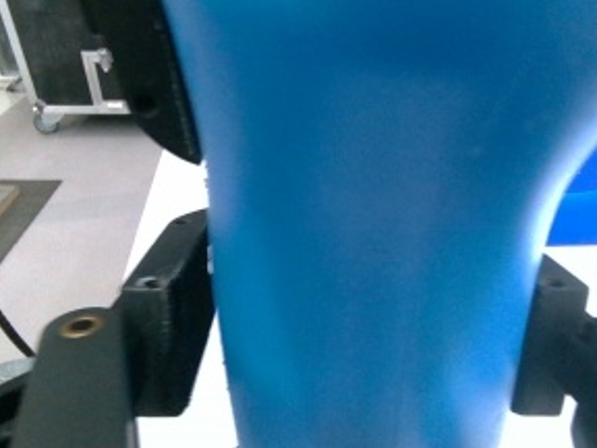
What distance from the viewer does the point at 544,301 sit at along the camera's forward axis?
72 millimetres

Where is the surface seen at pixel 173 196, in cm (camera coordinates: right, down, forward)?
(-9.6, -2.2, 34.4)

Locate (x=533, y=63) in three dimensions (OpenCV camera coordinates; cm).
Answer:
(2.2, -1.5, 4.1)

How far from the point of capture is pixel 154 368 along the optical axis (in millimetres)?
71

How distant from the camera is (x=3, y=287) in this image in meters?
1.173

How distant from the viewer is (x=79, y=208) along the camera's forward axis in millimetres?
1466

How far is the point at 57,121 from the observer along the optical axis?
6.346 ft

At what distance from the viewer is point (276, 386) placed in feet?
0.207

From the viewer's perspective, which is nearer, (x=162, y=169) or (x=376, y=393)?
(x=376, y=393)

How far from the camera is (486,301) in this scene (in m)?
0.056

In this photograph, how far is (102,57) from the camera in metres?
1.739

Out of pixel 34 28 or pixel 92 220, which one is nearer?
pixel 92 220

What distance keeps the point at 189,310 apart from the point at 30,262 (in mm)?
1391

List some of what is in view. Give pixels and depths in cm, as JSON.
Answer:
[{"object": "blue bottle", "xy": [390, 227], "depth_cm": 4.9}]

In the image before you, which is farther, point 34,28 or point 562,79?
point 34,28

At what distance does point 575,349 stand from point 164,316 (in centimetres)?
6.3
